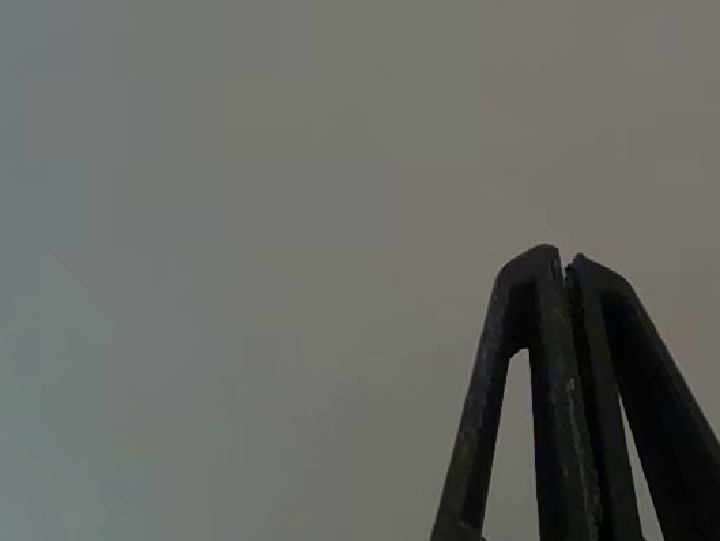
Work out how far point 346,318 is from the camera's viewpoint.
I'd say 60 centimetres.
Nearer to camera: point 651,37, or point 3,483?
Point 651,37 is nearer the lens.
Quick check: how far is point 300,282 from point 346,318?
It's about 4 centimetres.
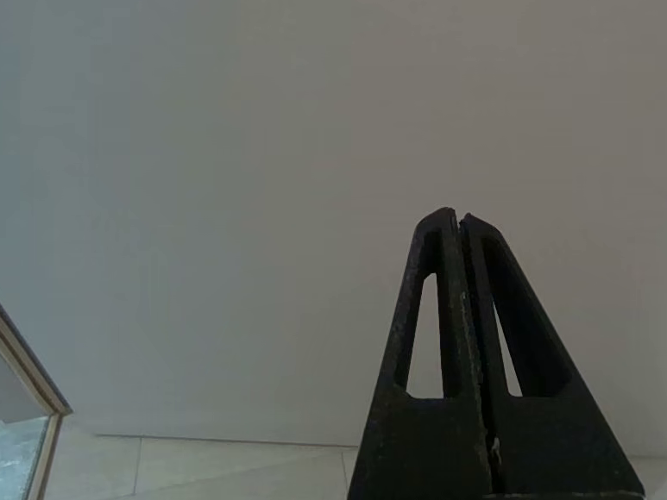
Work out how far point 639,315 is from the camera's viewpoint.
I'd say 60 centimetres.
Nearer to camera: point 405,20, or point 562,277?
Point 405,20 is nearer the lens.
Quick check: how far is point 639,315 from point 99,259?
It's about 62 centimetres.
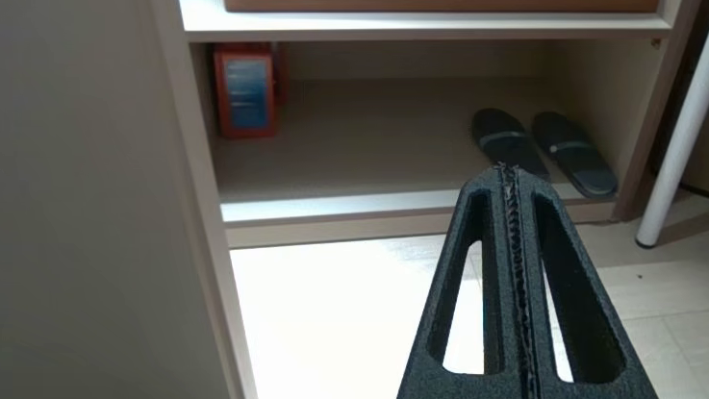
Work out how far point 367,219 is from the camera's viewpoint.
I'd say 116 centimetres.
Nearer to camera: point 7,149, or point 407,91?
Point 7,149 is nearer the lens.
Quick check: how far is point 407,91 from point 7,149?
It's about 95 centimetres.
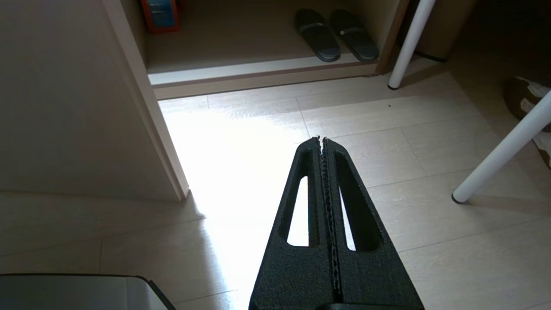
Work out how far point 27,278 is from the camera's viewpoint.
I'd say 51 centimetres.
Nearer to camera: point 338,16, or point 225,183?
Point 225,183 is nearer the lens.
Quick check: how far is point 27,278 from point 201,288?
It's about 35 centimetres.
